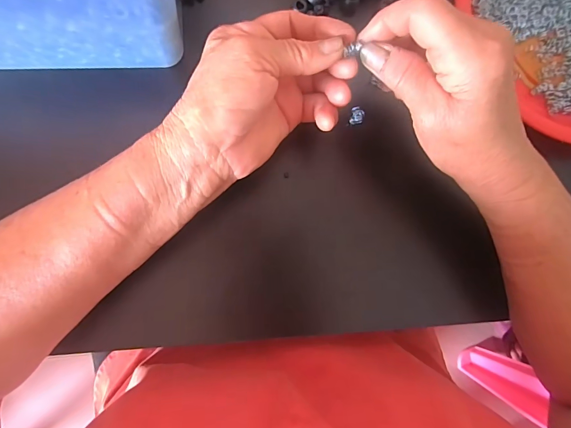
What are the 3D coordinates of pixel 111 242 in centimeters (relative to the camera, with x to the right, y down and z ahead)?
(-10.1, 1.6, 20.5)

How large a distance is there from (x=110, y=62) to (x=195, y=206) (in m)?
0.157

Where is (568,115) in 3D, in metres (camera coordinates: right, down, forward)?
(0.252, -0.088, 0.315)

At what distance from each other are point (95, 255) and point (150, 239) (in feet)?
0.104

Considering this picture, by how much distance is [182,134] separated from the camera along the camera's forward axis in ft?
0.652

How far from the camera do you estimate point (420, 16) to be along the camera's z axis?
7.44 inches

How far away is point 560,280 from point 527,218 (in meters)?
0.051

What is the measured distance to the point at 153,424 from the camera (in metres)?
0.213

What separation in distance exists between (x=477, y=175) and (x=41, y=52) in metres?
0.315

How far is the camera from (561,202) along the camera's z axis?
0.226 m

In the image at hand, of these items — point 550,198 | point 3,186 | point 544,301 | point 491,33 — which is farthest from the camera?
point 3,186

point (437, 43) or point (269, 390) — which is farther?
point (269, 390)

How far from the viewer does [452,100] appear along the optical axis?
0.191 m

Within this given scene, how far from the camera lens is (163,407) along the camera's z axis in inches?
8.90

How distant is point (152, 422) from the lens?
0.706ft

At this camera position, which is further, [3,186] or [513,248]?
[3,186]

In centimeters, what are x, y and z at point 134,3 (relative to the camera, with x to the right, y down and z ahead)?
(-8.8, -12.3, 20.0)

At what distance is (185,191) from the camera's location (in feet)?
0.697

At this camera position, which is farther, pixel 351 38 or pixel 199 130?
pixel 351 38

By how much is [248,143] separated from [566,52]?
0.310 m

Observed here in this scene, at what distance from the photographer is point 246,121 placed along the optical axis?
0.670 ft

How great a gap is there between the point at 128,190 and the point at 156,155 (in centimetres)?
2.5

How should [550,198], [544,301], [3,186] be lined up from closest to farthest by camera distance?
1. [550,198]
2. [544,301]
3. [3,186]
